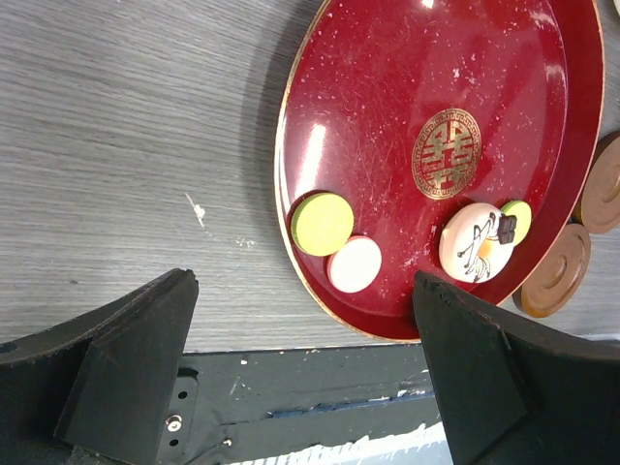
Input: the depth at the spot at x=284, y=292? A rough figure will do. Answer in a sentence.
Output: The spot at x=284, y=292 sits 276 millimeters from the camera.
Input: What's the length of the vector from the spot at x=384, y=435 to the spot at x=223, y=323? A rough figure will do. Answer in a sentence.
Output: Going straight from the spot at x=384, y=435 to the spot at x=223, y=323 covers 224 millimeters.
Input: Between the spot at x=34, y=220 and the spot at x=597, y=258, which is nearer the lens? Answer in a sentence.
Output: The nearer to the camera, of the spot at x=597, y=258 and the spot at x=34, y=220, is the spot at x=34, y=220.
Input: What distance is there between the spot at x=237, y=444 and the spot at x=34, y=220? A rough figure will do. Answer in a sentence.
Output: The direct distance between the spot at x=237, y=444 and the spot at x=34, y=220 works out to 219 millimeters.
